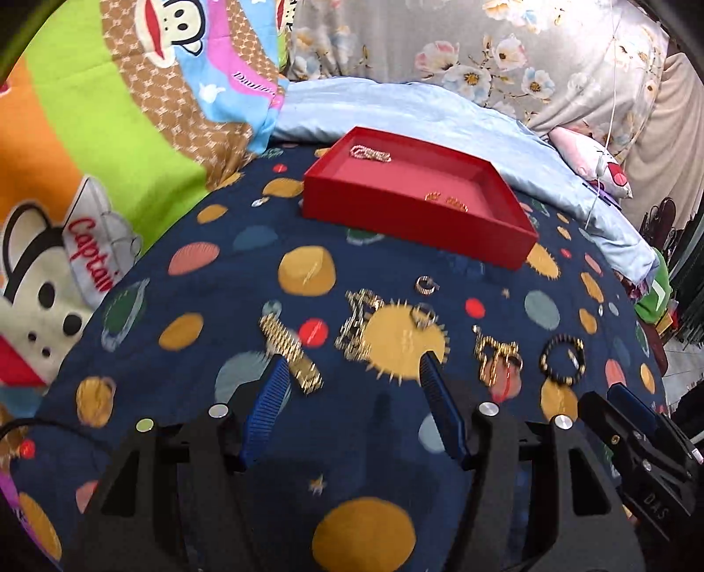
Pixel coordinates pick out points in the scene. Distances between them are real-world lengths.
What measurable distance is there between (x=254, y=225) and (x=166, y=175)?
0.395 ft

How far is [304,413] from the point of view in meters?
0.143

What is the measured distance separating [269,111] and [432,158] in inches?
12.09

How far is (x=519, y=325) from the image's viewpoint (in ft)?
0.690

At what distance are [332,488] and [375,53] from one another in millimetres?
1307

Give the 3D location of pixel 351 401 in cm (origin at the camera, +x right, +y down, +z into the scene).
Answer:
(0.0, 6.9, 15.3)

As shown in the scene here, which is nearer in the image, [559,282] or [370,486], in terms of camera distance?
[370,486]

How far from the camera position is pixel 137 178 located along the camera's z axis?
185 mm

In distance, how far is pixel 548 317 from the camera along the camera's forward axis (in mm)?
221

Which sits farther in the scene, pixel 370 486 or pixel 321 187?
pixel 321 187

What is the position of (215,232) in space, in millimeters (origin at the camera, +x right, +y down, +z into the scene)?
(-135, -53, 240)

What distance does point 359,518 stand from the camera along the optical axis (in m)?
0.104

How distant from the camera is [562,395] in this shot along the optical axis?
16.2 cm

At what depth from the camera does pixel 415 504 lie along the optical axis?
0.364 ft

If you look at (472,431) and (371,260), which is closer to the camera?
(472,431)

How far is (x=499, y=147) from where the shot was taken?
56.9 centimetres

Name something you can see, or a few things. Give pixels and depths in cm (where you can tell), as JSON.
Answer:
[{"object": "red tray", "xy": [413, 224], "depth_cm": 24.8}, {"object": "flat gold link bracelet", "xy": [290, 352]}, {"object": "gold bangle", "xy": [449, 200]}, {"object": "pale beaded bracelet", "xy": [371, 154]}, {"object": "pink plush", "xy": [590, 165]}, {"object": "light blue quilt", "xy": [418, 115], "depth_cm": 62.1}]

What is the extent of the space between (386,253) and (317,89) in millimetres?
786
